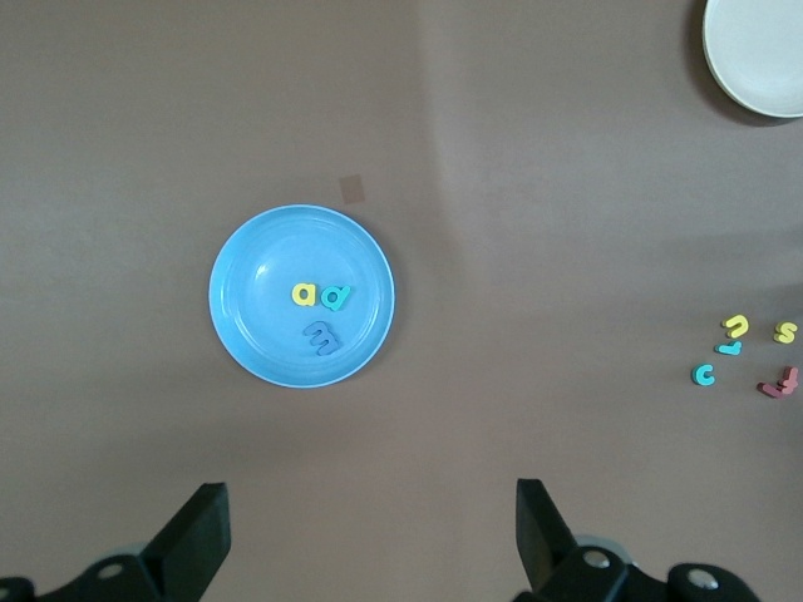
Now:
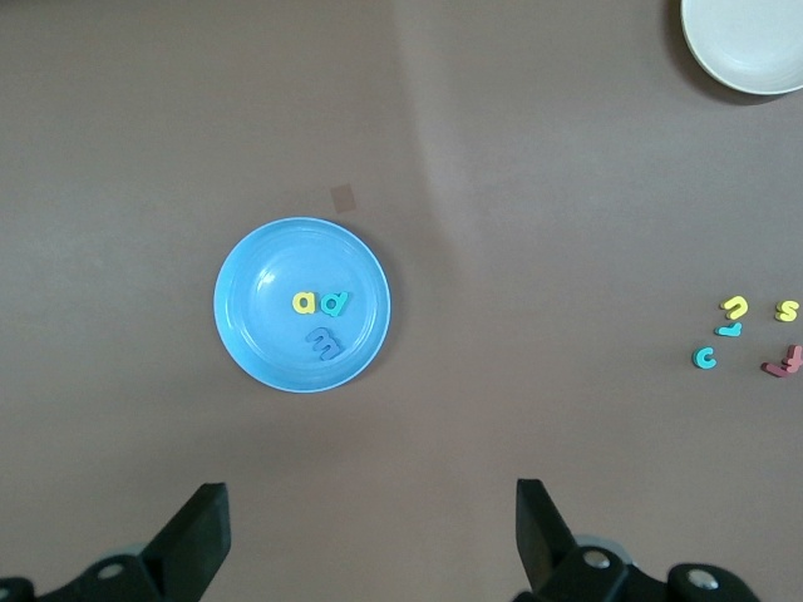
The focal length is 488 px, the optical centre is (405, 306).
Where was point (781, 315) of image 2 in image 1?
[779, 336]
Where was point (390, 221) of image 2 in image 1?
[399, 216]
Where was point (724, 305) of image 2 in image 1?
[726, 323]
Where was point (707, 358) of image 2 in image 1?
[706, 375]
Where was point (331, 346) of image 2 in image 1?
[330, 341]
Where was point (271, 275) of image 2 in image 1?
[271, 263]
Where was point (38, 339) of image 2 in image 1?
[13, 315]
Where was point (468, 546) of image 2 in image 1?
[457, 554]
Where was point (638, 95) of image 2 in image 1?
[654, 108]
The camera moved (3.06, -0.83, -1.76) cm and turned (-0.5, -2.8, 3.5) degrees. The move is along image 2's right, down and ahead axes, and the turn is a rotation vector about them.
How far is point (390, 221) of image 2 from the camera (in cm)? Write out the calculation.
Same point in image 1: (399, 216)
Lens distortion: small
With the camera's turn undone = (399, 216) rotated by (0.5, 2.8, -3.5) degrees = (417, 211)
Parallax in x = 417 - 390 = 27 px
Pixels from centre = 417 - 405 = 12 px
Depth = (focal length × move right - pixels from centre × move ahead) / parallax = (488 × 3.06 - 12 × (-1.76)) / 27 = (1493.28 - (-21.12)) / 27 = 1514.4 / 27 = 56.1 cm
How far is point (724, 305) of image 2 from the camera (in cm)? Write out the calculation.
Same point in image 1: (726, 323)
Lens distortion: small
With the camera's turn undone = (726, 323) rotated by (0.5, 2.8, -3.5) degrees = (762, 298)
Parallax in x = 762 - 724 = 38 px
Pixels from centre = 762 - 405 = 357 px
Depth = (focal length × move right - pixels from centre × move ahead) / parallax = (488 × 3.06 - 357 × (-1.76)) / 38 = (1493.28 - (-628.32)) / 38 = 2121.6 / 38 = 55.8 cm
